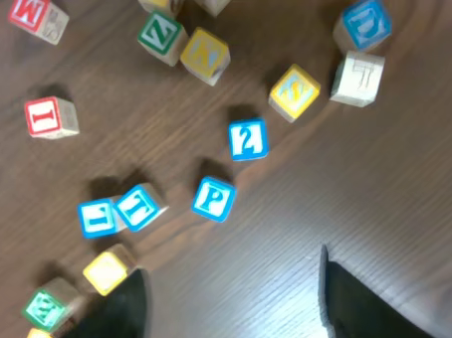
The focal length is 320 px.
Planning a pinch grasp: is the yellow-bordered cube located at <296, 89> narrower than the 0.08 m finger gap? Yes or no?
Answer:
yes
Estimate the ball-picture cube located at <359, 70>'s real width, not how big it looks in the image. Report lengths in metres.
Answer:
0.034
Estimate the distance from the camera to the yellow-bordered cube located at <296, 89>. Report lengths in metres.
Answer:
0.259
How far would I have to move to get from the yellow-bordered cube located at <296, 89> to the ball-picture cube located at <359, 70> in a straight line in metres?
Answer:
0.052
